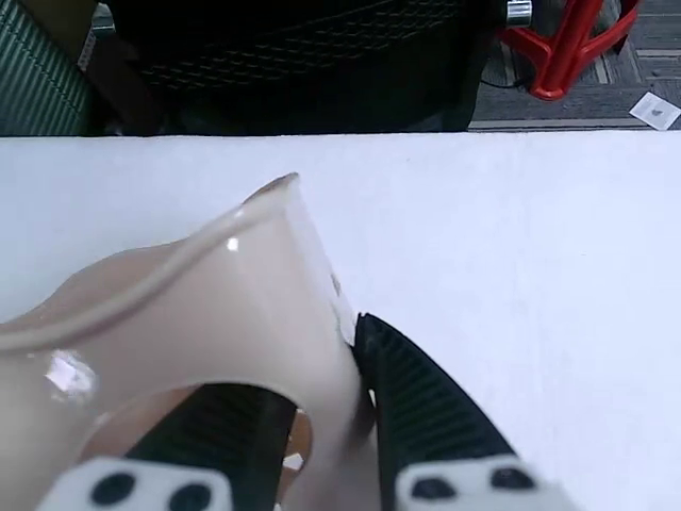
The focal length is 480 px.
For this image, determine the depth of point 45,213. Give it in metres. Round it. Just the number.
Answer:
0.33
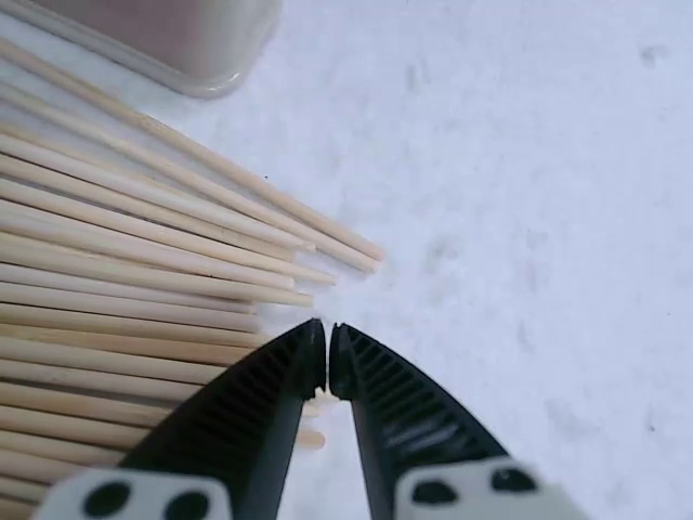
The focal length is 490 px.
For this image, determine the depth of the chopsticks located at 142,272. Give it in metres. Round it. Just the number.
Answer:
0.17
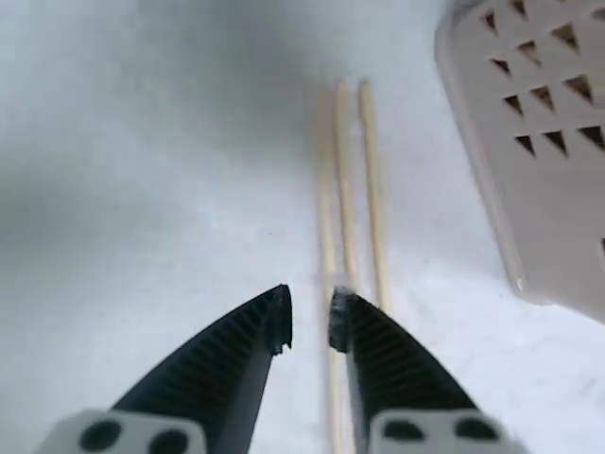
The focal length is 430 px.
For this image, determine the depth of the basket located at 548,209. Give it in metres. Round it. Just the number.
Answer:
0.17
